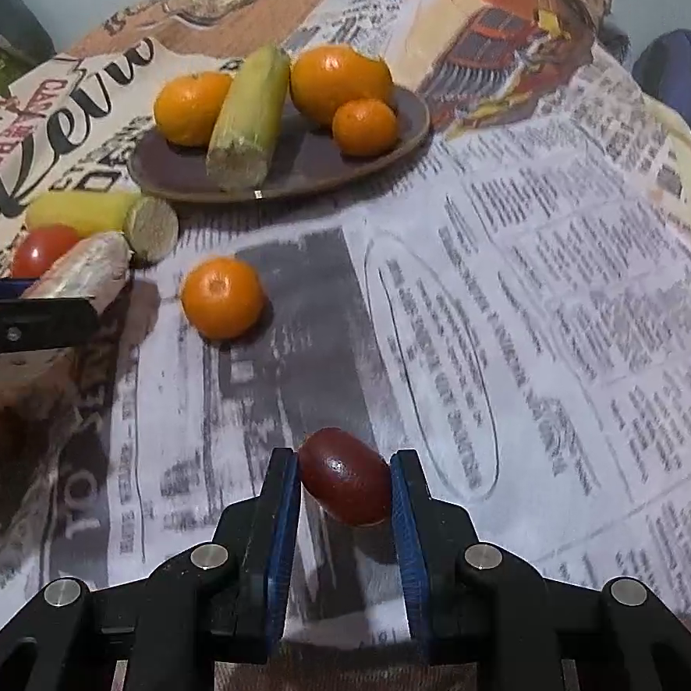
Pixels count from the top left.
Q: With sorted(objs, key=lambda o: o.x), would the small orange at column 221, row 295 appear before or after a detection at the image's centre column?
A: before
Q: Is the small orange at column 221, row 295 closer to the image's right edge than to its left edge?
A: no
